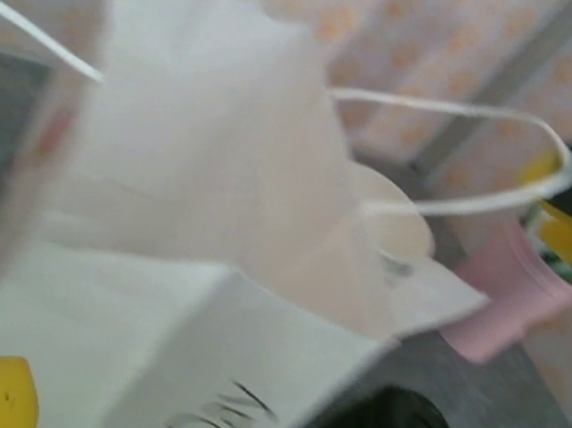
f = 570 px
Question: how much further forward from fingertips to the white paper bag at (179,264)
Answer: Approx. 5.6 cm

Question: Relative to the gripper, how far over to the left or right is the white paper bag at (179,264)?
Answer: Left: 3.5 cm

